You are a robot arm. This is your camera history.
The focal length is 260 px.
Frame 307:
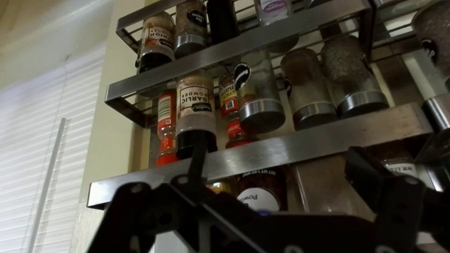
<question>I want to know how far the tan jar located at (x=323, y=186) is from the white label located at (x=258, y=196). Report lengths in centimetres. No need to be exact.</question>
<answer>around 5 centimeters</answer>
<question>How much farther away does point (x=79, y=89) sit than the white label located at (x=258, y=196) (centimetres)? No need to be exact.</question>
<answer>around 46 centimeters</answer>
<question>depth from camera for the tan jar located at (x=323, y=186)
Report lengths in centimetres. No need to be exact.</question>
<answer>around 19 centimeters</answer>
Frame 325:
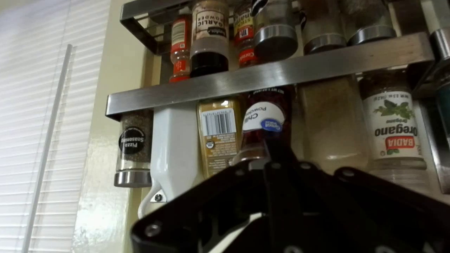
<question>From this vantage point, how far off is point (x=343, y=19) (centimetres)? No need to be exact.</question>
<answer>around 28 centimeters</answer>
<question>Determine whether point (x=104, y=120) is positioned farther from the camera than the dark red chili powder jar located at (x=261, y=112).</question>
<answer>yes</answer>
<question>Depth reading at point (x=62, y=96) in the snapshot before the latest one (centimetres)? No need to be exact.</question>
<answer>around 67 centimeters</answer>
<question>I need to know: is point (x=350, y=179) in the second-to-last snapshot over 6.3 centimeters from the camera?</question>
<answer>yes</answer>
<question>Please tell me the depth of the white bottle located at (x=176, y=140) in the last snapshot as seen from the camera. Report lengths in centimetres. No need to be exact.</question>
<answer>around 26 centimeters</answer>
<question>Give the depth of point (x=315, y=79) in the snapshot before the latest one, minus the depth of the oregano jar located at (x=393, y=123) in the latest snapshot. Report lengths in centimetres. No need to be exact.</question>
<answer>6 centimeters</answer>
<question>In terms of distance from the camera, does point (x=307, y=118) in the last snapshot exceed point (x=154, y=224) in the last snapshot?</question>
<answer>yes</answer>
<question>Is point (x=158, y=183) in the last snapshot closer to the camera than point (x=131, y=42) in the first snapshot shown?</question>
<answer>yes</answer>
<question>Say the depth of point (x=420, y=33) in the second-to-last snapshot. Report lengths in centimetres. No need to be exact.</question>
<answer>around 25 centimeters</answer>
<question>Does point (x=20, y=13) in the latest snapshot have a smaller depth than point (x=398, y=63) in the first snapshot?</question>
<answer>no</answer>
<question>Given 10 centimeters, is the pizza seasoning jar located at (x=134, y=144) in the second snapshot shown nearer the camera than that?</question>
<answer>no</answer>
